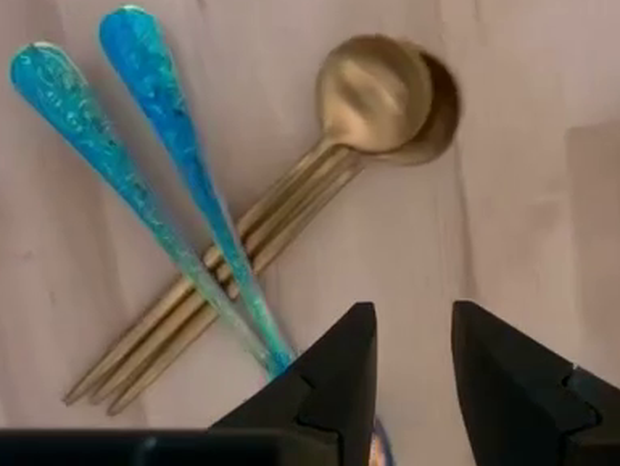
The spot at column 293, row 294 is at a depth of 205 mm.
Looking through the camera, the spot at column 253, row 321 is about 202 mm away.
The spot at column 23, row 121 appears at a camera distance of 188 mm.
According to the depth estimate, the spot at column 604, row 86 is 202 mm from the camera.
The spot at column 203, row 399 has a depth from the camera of 208 mm.
